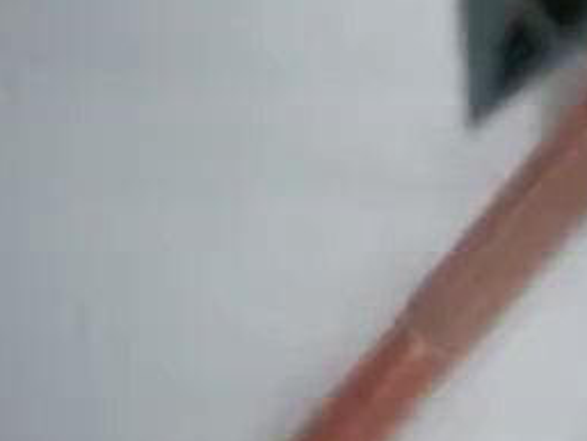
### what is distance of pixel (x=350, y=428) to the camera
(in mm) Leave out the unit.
251

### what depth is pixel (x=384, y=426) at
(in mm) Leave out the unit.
251

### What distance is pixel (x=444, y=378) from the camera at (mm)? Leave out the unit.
255

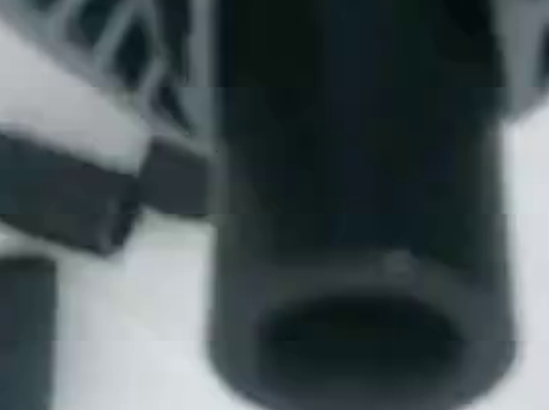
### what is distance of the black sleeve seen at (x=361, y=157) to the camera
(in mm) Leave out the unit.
104

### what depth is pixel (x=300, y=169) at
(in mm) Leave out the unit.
105

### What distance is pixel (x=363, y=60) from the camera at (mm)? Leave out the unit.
110

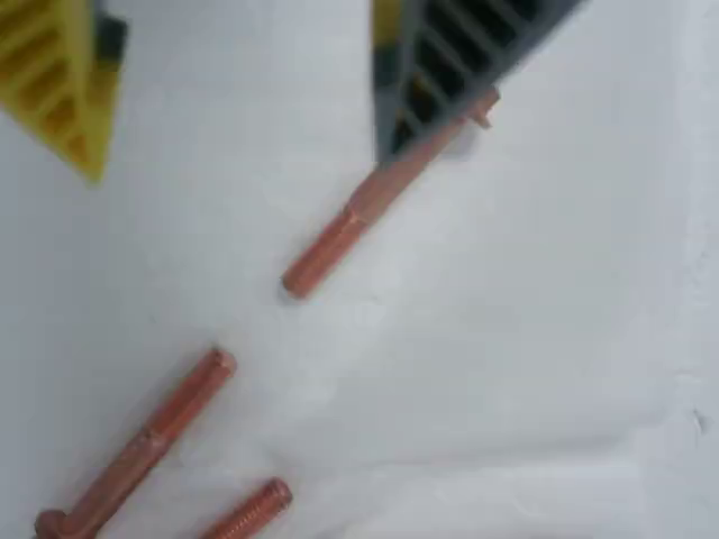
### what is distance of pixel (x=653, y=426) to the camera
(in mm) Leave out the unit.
253

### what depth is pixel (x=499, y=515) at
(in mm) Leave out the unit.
248

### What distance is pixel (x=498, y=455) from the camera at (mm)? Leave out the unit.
257

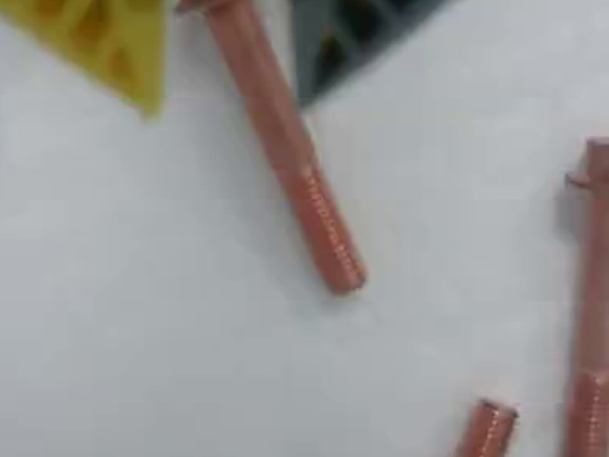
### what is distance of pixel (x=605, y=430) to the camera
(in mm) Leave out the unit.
291

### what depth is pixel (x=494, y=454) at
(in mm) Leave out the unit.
288

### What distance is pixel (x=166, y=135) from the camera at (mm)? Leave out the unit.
330

